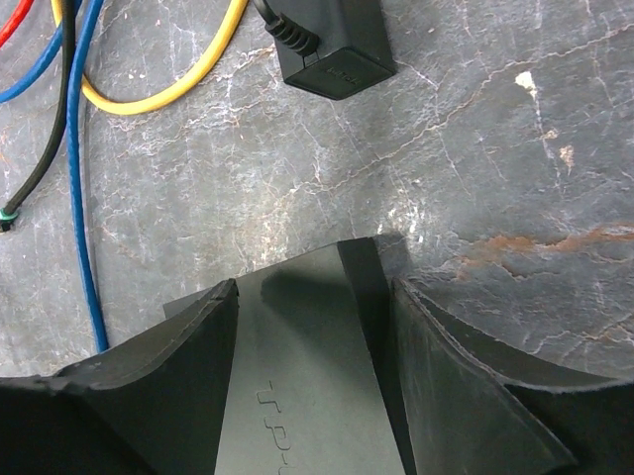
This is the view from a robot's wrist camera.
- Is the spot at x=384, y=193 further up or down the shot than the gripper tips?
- up
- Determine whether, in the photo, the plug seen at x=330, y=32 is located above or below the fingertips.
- above
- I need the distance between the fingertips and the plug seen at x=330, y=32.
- 8.1 cm
